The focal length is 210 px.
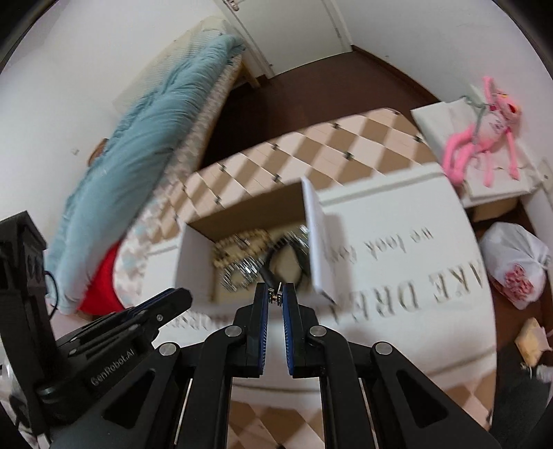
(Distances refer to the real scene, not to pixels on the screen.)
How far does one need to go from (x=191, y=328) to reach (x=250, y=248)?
0.507 feet

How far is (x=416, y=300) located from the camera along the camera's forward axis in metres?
0.17

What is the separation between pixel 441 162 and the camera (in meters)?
0.46

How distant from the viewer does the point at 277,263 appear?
0.878ft

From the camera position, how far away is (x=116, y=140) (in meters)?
1.27

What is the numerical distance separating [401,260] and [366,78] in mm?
1566

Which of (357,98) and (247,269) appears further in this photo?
(357,98)

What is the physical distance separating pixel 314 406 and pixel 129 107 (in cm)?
277.4

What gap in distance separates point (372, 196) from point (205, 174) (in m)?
0.36

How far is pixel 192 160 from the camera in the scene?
62.1 cm

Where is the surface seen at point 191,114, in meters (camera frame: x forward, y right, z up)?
(0.645, -0.301, 0.438)

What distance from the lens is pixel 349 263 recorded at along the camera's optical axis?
0.23 meters

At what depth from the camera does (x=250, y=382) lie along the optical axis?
0.689ft

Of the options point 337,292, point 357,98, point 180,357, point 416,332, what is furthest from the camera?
point 357,98

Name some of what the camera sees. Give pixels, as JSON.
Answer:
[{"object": "white plastic bag", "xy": [518, 266]}, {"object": "pink plush toy", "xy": [484, 138]}]

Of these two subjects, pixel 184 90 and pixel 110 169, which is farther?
pixel 184 90

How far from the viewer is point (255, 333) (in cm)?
7.8

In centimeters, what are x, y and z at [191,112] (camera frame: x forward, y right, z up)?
(64.6, -30.4, 45.2)
